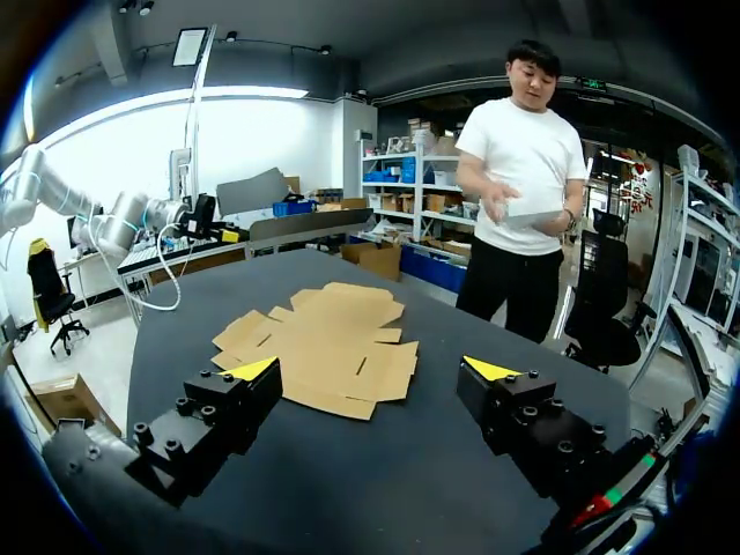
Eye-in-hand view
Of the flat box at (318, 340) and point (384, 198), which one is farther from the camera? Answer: point (384, 198)
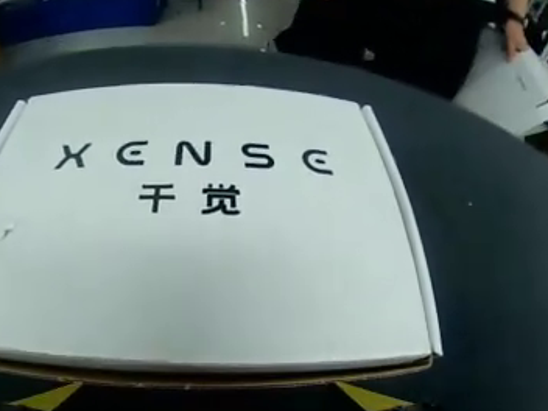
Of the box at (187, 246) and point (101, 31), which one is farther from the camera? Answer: point (101, 31)
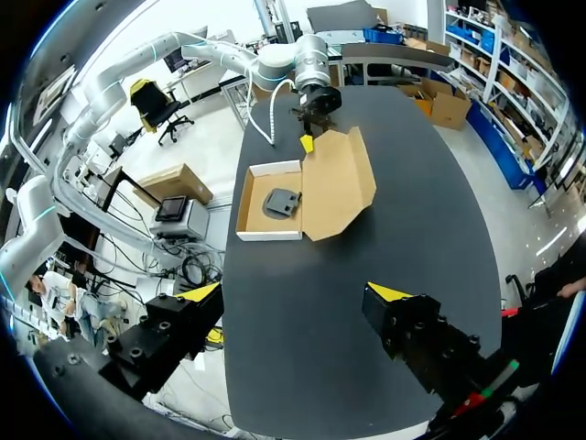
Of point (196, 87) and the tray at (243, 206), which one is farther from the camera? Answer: point (196, 87)
